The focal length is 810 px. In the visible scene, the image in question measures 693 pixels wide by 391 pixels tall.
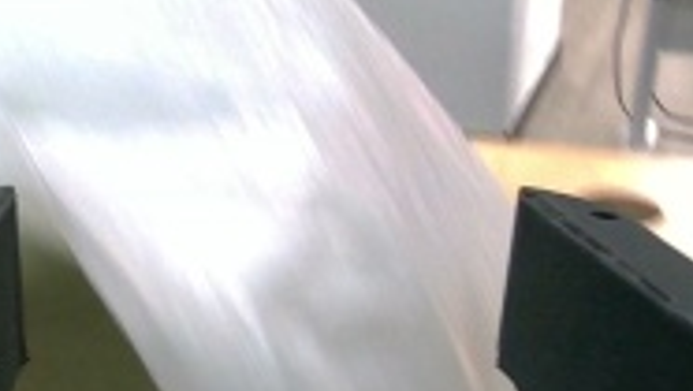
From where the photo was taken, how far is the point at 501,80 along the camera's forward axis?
1946 mm

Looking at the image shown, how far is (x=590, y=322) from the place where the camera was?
0.092 meters

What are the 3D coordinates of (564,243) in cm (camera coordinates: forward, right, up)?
(9.8, 2.4, -0.5)

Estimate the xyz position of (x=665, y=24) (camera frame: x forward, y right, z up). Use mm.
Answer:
(1874, 660, 365)

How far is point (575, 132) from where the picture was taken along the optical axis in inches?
84.49

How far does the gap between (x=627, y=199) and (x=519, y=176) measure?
0.068 m

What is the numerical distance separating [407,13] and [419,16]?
2.7 centimetres

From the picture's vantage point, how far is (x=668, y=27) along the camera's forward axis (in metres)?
1.876

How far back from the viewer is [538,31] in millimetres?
2219

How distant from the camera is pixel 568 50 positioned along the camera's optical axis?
2703 mm

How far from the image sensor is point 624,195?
21.77 inches

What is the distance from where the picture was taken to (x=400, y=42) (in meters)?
1.957

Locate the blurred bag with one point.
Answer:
(240,236)
